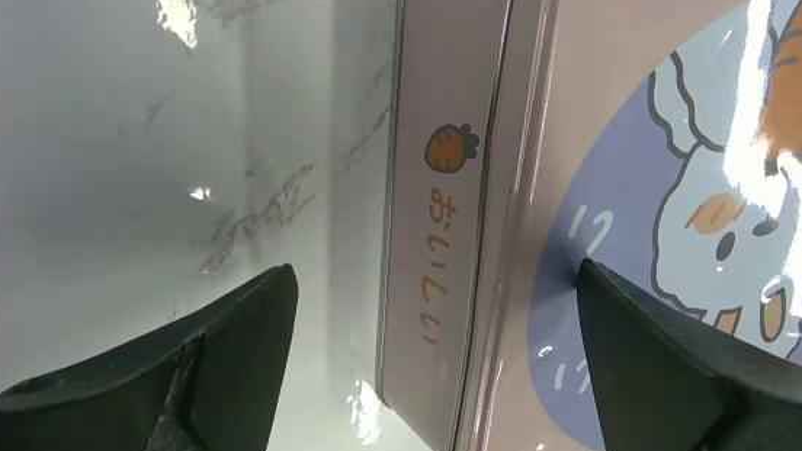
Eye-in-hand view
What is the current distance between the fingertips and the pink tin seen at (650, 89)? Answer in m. 0.071 m
